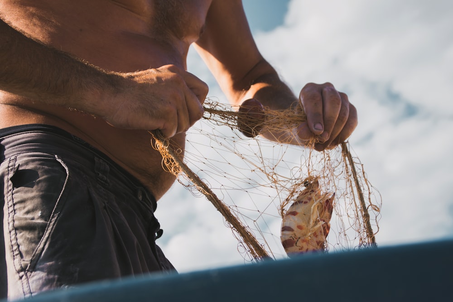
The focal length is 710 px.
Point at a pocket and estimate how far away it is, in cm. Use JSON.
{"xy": [33, 204], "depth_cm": 94.5}
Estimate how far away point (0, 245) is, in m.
0.94
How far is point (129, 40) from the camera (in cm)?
123.1
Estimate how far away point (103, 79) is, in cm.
101.0
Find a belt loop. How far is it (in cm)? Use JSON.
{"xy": [102, 170], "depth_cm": 106.1}
